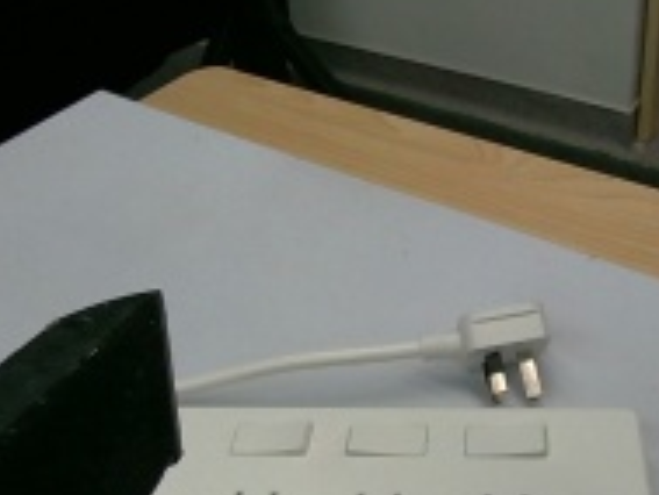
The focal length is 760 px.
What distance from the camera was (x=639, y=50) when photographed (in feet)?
4.43

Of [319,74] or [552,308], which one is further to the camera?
[319,74]

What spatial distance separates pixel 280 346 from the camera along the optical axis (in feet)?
1.18

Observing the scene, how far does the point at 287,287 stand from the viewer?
0.39 meters

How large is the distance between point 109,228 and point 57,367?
15.37 inches

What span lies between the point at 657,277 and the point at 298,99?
315mm

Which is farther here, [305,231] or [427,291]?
[305,231]

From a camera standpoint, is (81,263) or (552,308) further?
(81,263)

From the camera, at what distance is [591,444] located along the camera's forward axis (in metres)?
0.26

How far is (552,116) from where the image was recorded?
1.53 meters

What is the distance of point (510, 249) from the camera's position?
1.248ft

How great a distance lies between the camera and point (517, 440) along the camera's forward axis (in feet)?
0.86

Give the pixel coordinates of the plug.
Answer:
(507,332)

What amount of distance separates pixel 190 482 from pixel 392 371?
0.10m

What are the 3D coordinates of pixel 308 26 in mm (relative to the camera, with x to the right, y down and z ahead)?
(-41, -509, 1786)

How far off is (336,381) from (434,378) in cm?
4.3

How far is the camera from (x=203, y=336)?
374 millimetres

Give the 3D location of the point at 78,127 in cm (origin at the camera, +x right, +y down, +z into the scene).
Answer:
(-17.1, -8.3, 56.2)
